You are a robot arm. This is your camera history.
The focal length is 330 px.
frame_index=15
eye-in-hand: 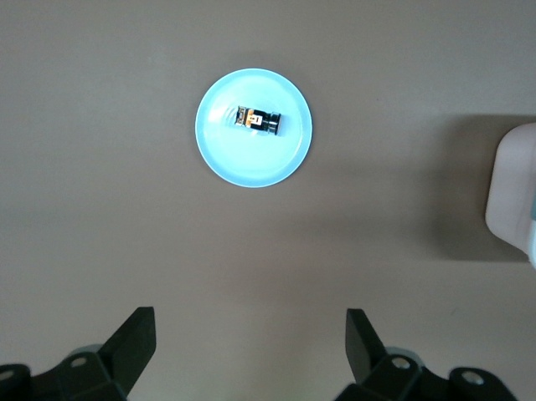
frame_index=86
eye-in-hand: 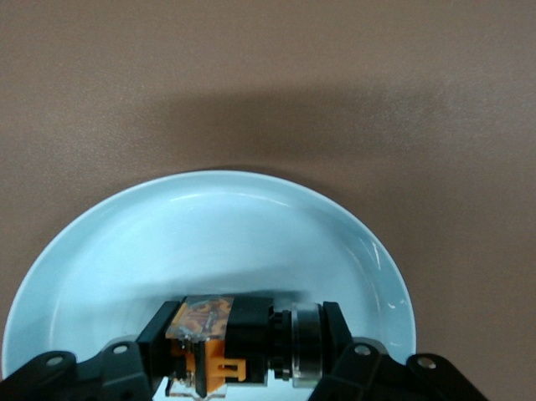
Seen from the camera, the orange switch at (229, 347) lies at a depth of 12.5cm.
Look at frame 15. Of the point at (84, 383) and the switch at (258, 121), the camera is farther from the switch at (258, 121).
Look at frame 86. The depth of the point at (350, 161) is 15.4cm.
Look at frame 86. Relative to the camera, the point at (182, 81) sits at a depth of 13.9cm.
